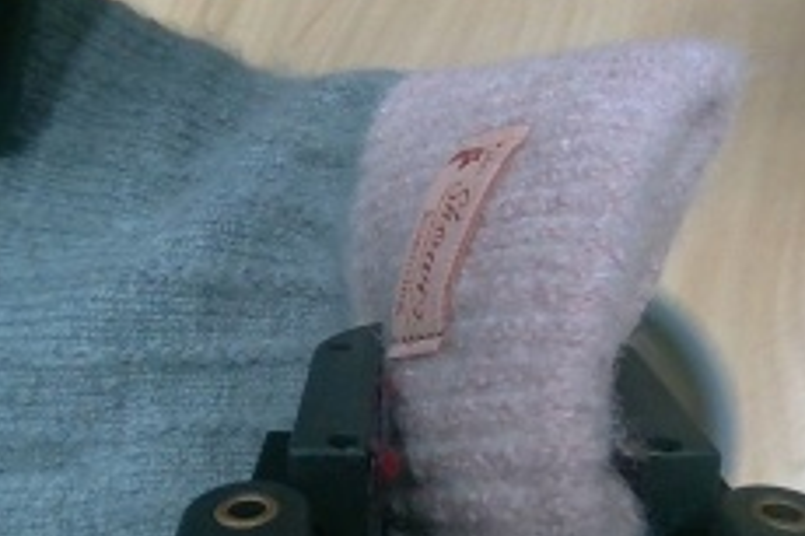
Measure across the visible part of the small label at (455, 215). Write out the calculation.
Actual size ≈ 3.3 cm
Endpoints: (399, 355), (490, 131)
Size in the image = √((490 − 399)² + (355 − 131)²) = 242 px
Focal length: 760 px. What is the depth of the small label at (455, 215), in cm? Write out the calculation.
Distance from the camera = focal length × actual size ÷ size in the image = 760 × 3.3 ÷ 242 = 10.4 cm
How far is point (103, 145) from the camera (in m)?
0.14
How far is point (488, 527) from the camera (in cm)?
8.2
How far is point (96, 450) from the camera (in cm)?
10.9
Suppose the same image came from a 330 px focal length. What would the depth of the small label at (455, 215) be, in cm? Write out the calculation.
Distance from the camera = focal length × actual size ÷ size in the image = 330 × 3.3 ÷ 242 = 4.5 cm
